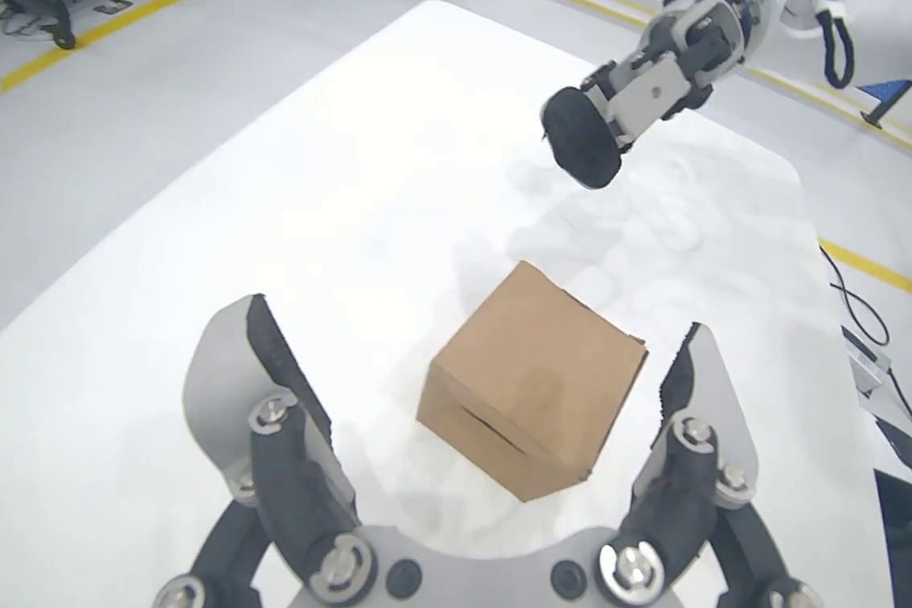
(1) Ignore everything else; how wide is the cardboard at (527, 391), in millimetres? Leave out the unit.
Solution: 80
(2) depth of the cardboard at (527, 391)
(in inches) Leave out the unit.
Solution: 6.7
